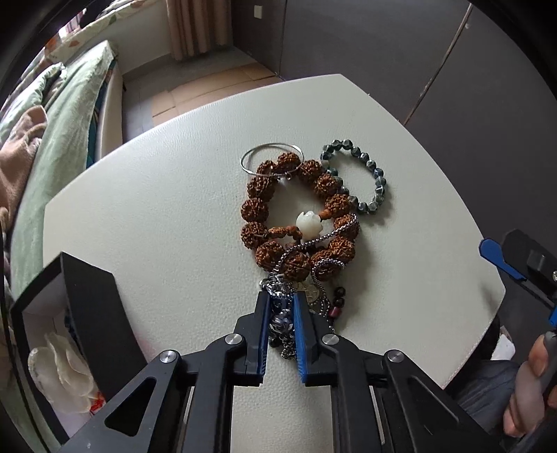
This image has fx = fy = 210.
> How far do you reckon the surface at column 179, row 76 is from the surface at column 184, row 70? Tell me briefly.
Somewhere around 7.9 centimeters.
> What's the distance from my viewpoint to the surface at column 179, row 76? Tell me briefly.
I'd estimate 88.6 centimeters.
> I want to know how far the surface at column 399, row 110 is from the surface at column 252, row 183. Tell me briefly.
That's roughly 60.3 centimeters.
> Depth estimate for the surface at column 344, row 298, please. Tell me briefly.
Roughly 13.6 centimeters from the viewpoint.
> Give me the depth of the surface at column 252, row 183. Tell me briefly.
It's roughly 14.0 centimeters from the lens.
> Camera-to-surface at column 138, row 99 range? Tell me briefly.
The depth is 81.2 centimeters.
